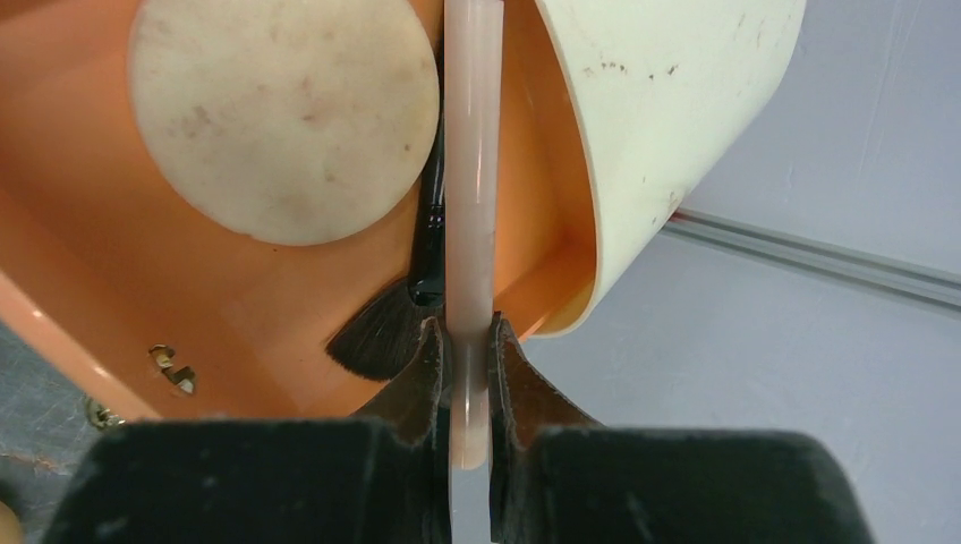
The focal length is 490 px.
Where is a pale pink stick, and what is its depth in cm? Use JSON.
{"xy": [470, 170], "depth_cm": 11.1}
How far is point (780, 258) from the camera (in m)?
0.56
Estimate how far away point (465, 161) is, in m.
0.11
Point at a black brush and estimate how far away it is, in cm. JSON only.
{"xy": [380, 334], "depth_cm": 19.7}
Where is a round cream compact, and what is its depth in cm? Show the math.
Pixel: (283, 113)
Opposite edges: (136, 122), (435, 122)
Apparent size = 435 - 136 = 299 px
Real size ≈ 8.7 cm
Depth = focal length * real size / apparent size = 490 * 8.7 / 299 = 14.3 cm
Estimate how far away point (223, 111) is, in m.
0.13
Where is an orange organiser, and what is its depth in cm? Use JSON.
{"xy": [283, 306], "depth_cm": 17.6}
